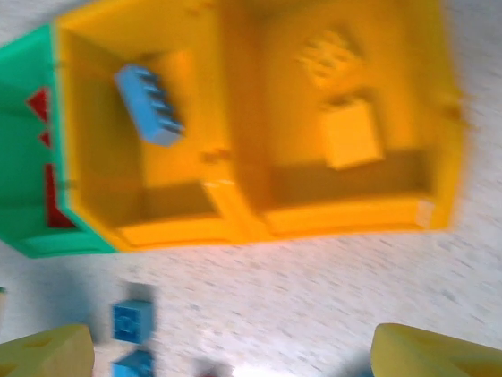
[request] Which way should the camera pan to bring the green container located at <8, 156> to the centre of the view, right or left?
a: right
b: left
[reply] b: left
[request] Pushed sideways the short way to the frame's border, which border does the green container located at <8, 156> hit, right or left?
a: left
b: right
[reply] a: left
